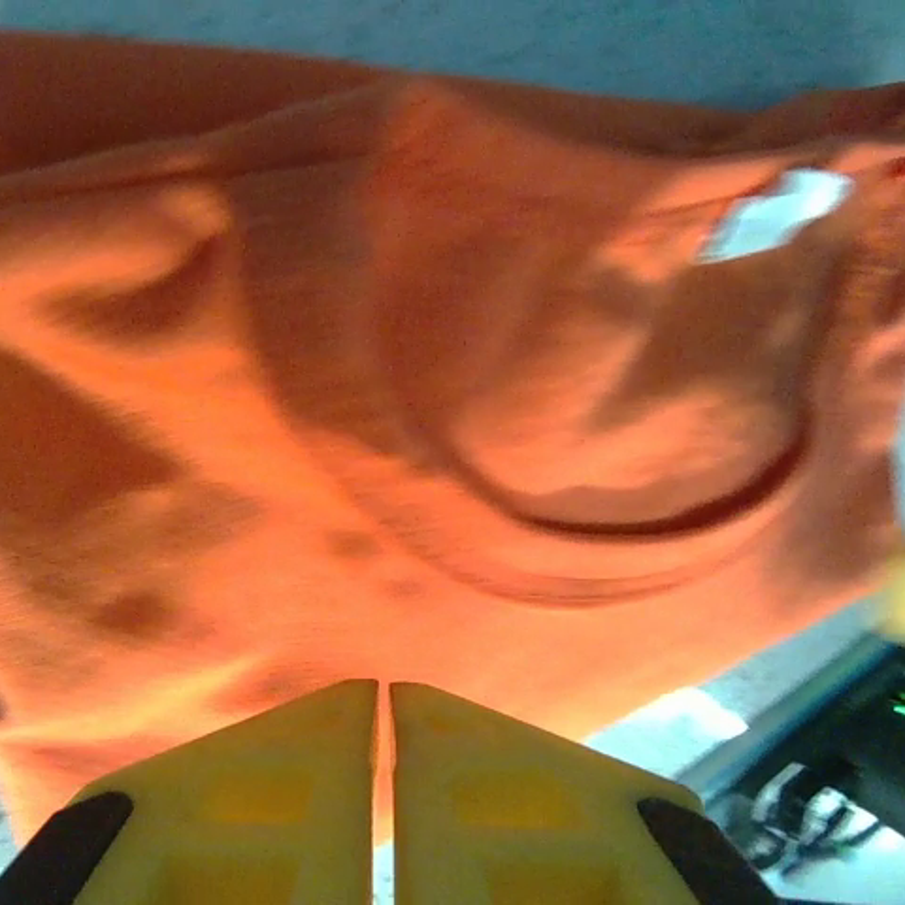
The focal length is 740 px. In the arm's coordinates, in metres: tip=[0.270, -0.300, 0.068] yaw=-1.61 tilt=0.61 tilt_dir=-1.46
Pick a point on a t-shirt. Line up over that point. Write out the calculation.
T-shirt: pixel (393, 378)
Where the gripper would land: (287, 620)
Gap right in the image ≈ 0.016 m
Gap up in the image ≈ 0.038 m
Image right, in the arm's axes = (cos(yaw), sin(yaw)) = (cos(-1.61), sin(-1.61)) = (-0.039, -0.999)
Image up, in the arm's axes = (-sin(yaw), cos(yaw)) = (0.999, -0.039)
Move = gap right · image right + gap up · image up = 0.016 · (-0.039, -0.999) + 0.038 · (0.999, -0.039) = (0.037, -0.017) m
New position = tip + move = (0.270, -0.300) + (0.037, -0.017) = (0.307, -0.317) m
Distance to move = √(0.037² + (-0.017)²) = 0.041 m
Lined up before the move (within 0.02 m)? 0.041 ≥ 0.02, so no
